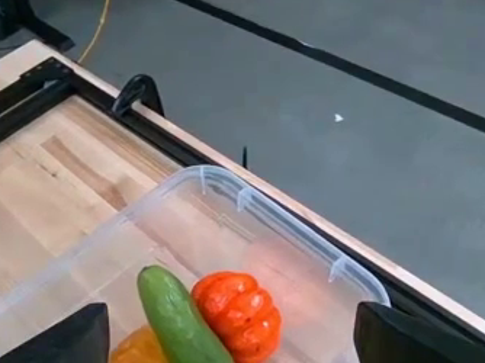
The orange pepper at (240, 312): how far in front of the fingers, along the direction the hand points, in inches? About 9.0 inches, forward only.
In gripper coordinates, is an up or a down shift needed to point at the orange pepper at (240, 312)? Go down.
